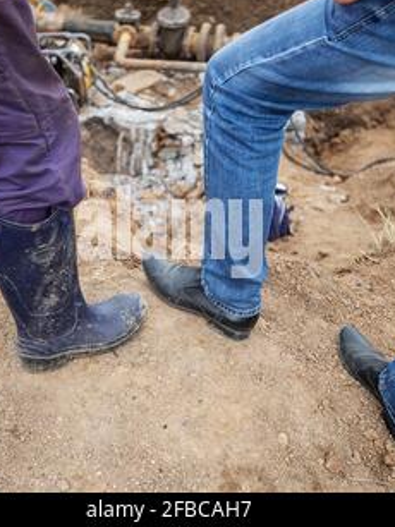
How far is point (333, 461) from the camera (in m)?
1.98
